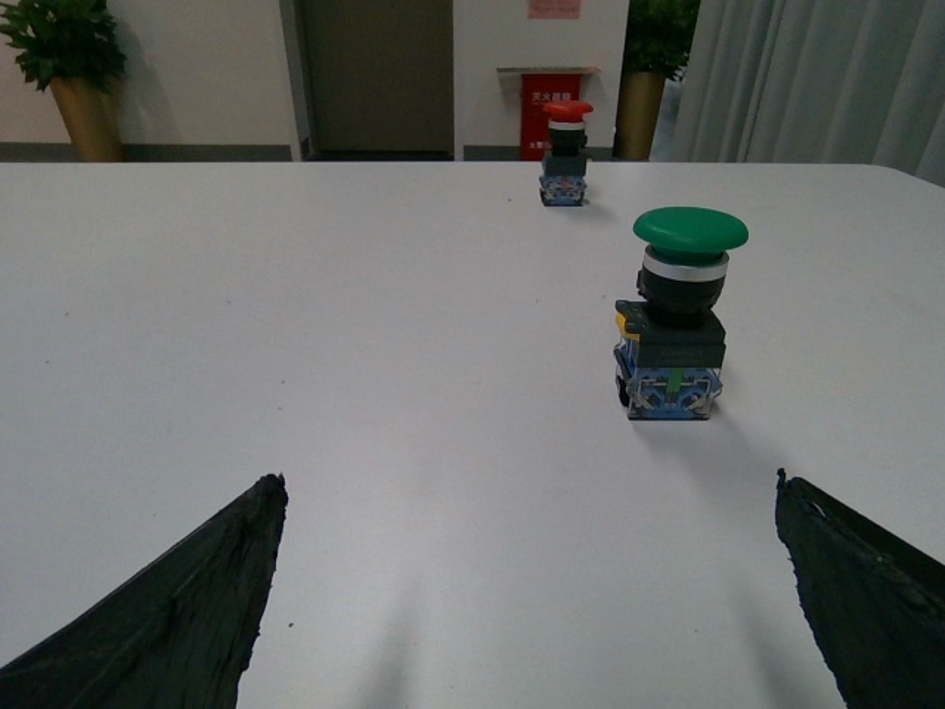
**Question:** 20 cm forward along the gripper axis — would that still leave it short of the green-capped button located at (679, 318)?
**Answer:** no

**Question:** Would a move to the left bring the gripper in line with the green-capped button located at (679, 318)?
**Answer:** no

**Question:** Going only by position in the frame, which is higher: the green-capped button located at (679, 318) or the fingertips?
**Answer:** the green-capped button located at (679, 318)

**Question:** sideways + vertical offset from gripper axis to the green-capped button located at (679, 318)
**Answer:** 6.8 cm to the right; 2.5 cm down

